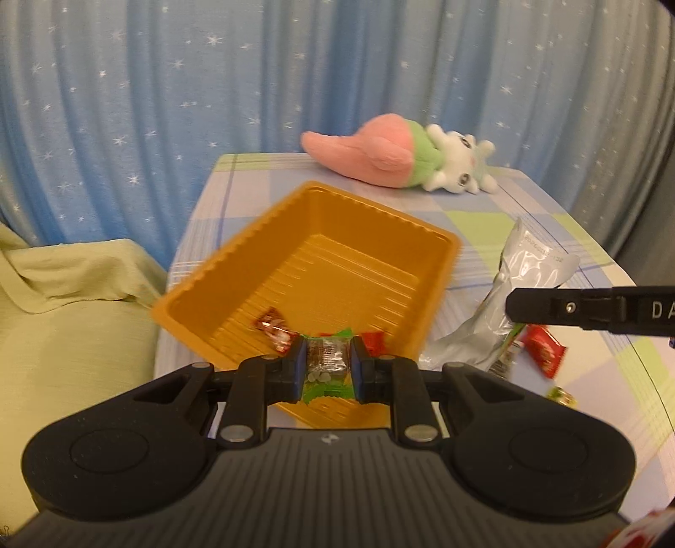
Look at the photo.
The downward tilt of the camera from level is 44 degrees.
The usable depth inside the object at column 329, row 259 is 6.5 cm.
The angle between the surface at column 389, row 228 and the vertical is 13 degrees.
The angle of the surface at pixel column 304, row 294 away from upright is 89 degrees.
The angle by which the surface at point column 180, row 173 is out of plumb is 2 degrees.
